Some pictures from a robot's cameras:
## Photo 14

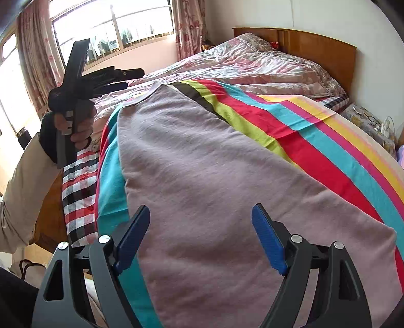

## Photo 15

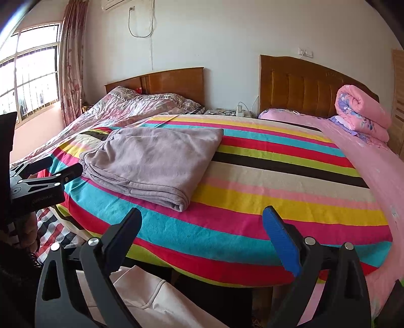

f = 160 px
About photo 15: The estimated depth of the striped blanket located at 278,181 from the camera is 28.4 cm.
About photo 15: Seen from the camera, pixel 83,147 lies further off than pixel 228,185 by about 14.6 cm.
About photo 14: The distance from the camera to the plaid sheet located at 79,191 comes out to 47.6 cm.
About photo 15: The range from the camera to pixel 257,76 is 137.7 cm.
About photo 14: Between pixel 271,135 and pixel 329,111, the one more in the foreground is pixel 271,135.
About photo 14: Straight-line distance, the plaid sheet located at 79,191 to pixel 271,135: 65.6 cm.
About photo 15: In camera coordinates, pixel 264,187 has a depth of 27.4 cm.
